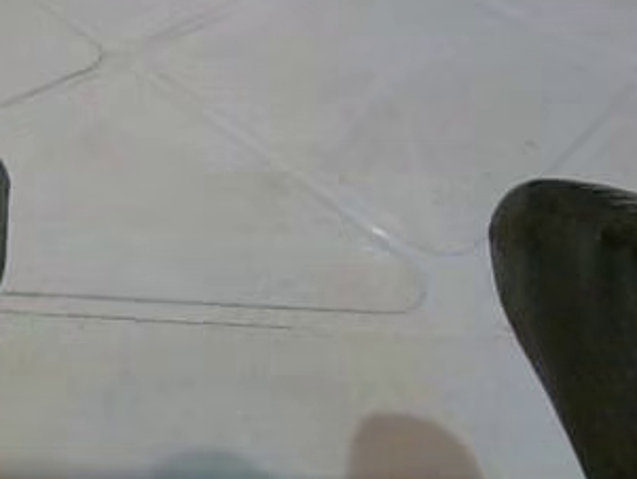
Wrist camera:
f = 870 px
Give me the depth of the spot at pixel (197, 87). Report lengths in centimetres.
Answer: Maybe 22 centimetres.
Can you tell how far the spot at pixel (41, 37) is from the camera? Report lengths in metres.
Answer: Approximately 0.23 metres.
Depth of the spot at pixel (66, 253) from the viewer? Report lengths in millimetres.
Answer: About 163 millimetres.
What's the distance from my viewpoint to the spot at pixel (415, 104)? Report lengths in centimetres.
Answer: 22 centimetres from the camera.
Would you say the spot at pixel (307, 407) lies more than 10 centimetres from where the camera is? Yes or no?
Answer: yes
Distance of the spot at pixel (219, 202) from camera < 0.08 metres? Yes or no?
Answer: no
